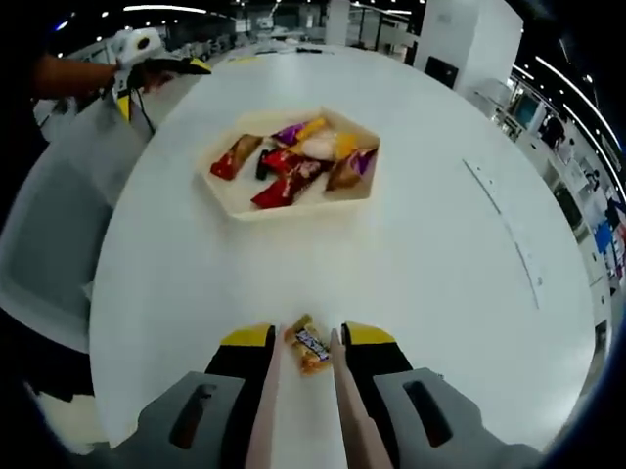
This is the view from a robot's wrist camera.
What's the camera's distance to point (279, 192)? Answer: 18.8 centimeters.
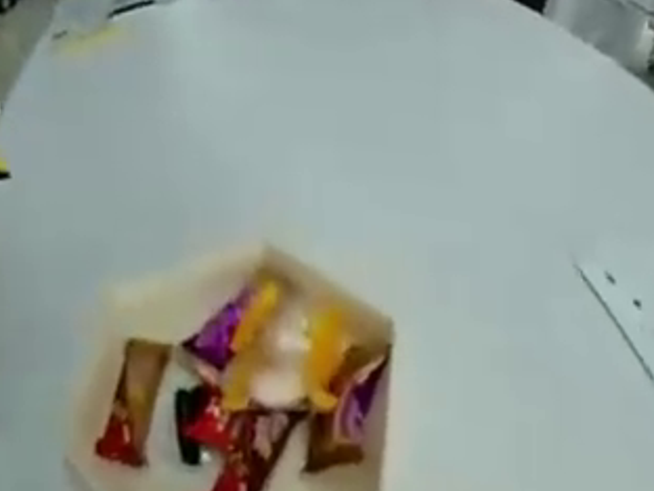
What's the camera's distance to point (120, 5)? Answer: 89.0 centimeters.
